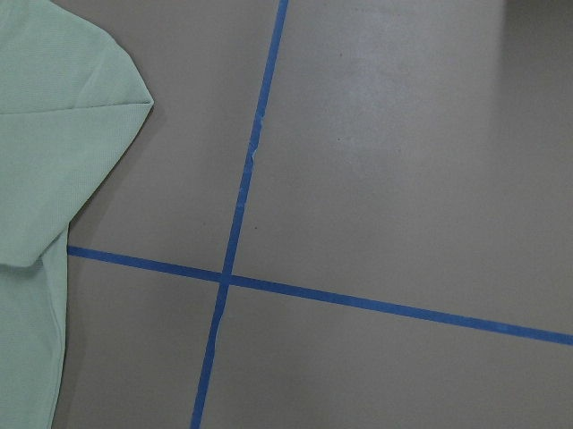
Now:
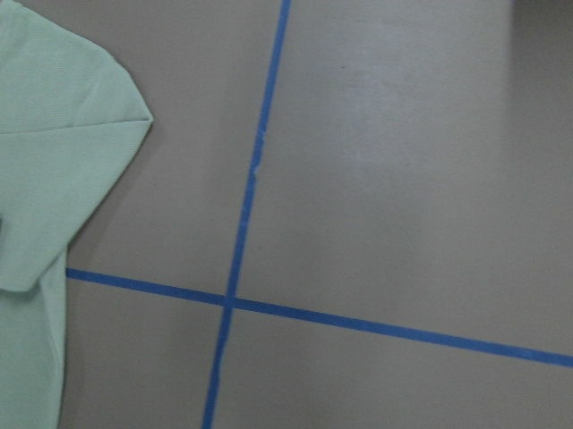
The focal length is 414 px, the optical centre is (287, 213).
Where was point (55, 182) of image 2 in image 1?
[56, 162]
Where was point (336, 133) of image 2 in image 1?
[331, 119]
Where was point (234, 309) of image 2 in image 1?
[230, 286]
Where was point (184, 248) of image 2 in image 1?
[183, 227]
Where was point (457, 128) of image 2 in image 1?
[447, 116]
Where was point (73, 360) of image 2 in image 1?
[75, 333]
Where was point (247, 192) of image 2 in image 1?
[244, 175]
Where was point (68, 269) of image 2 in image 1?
[69, 246]
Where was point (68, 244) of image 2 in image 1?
[69, 222]
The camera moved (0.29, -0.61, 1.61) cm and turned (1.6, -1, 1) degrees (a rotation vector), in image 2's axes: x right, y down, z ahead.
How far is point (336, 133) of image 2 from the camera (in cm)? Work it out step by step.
Match in image 1: (331, 119)
Lens distortion: small
Without the rotation = (331, 119) rotated by (-1.6, 1, -1) degrees = (336, 130)
Disparity in y = 130 - 133 = -3 px, too small to triangulate
Depth by eye ~ 43.5 cm
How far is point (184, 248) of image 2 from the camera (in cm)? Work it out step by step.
Match in image 1: (183, 227)
Lens distortion: small
Without the rotation = (183, 227) rotated by (-1.6, 1, -1) degrees = (191, 240)
Disparity in y = 240 - 248 = -8 px, too small to triangulate
Depth by eye ~ 42.0 cm
